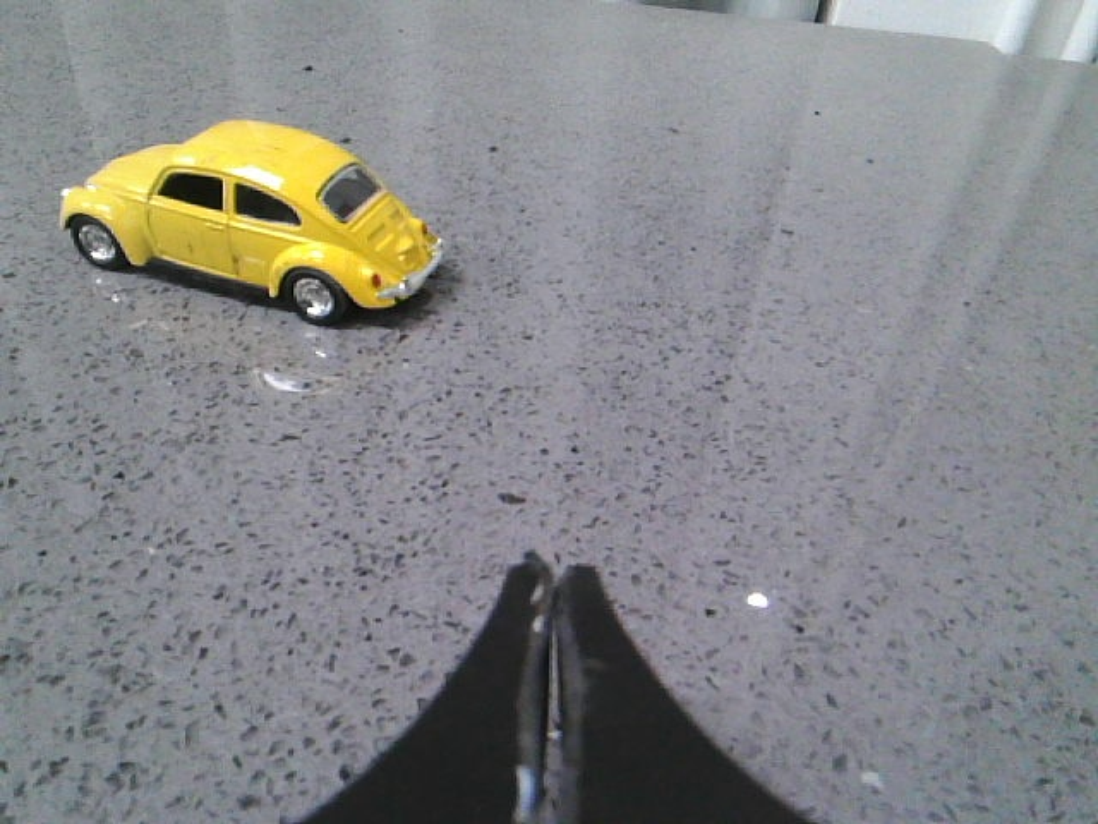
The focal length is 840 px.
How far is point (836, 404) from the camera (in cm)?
23.1
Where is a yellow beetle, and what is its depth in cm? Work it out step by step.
Position in the image: (261, 205)
Opposite edges: (100, 171), (438, 261)
Size in pixels = √((438 − 100)² + (261 − 171)²) = 350 px
Real size ≈ 10.3 cm
Distance = focal length × real size / size in pixels = 840 × 10.3 / 350 = 24.7 cm
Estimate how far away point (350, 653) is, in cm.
15.6
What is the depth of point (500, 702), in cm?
7.9
